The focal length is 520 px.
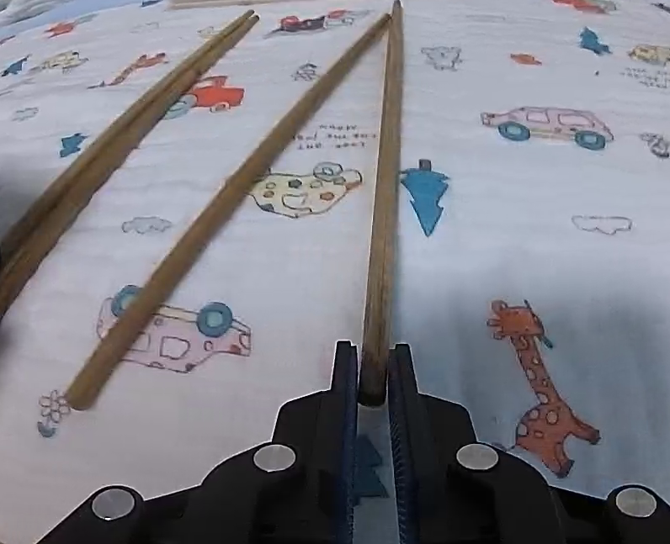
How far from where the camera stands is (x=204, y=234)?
6.99 inches

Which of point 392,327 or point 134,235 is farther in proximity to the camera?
point 134,235

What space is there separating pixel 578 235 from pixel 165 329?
0.452 feet

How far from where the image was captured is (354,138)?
0.201m

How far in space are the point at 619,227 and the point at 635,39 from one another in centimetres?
16.1

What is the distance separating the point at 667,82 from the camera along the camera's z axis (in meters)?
0.211

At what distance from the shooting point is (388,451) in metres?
0.125

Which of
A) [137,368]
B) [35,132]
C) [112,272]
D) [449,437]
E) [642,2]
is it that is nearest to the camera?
[449,437]

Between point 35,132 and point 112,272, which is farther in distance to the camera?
point 35,132

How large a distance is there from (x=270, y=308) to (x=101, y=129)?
145mm

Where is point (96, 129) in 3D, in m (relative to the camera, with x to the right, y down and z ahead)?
(-0.119, -0.068, 0.231)

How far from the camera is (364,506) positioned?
0.117 metres

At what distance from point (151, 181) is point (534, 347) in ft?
0.514

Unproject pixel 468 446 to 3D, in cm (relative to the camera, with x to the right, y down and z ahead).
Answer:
(2.2, 3.0, 8.2)

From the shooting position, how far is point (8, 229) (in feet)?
0.633

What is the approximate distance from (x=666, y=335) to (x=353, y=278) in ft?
0.324

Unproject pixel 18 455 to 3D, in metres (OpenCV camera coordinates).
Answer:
(-0.098, 0.058, 0.131)

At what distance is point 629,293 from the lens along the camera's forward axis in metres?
0.144

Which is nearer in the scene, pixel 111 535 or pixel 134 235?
pixel 111 535

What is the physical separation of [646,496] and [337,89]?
20.5 cm

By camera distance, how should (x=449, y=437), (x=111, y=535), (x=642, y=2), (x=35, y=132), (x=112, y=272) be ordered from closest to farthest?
(x=111, y=535) → (x=449, y=437) → (x=112, y=272) → (x=35, y=132) → (x=642, y=2)

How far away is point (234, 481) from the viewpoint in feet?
0.245

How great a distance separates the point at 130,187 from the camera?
0.655 ft
